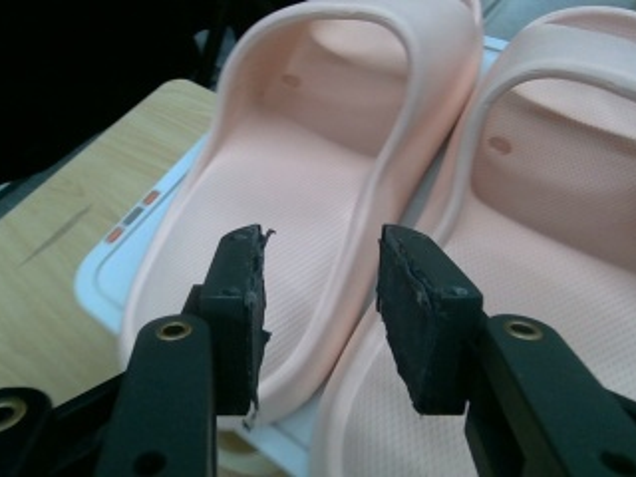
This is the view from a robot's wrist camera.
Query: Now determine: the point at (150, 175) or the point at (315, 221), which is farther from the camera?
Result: The point at (150, 175).
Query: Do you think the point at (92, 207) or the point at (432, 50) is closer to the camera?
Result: The point at (432, 50).
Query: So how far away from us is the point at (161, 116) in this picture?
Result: 50.7cm.
